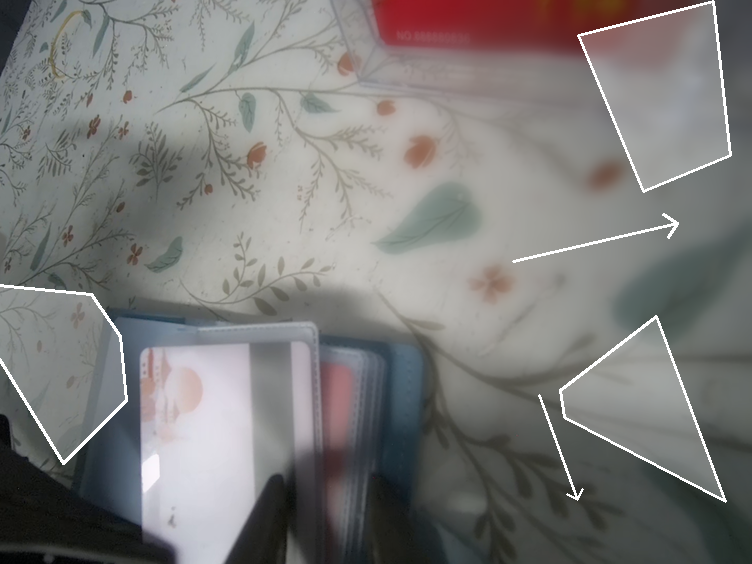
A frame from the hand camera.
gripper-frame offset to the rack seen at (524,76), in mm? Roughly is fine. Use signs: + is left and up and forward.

[-61, +95, +61]

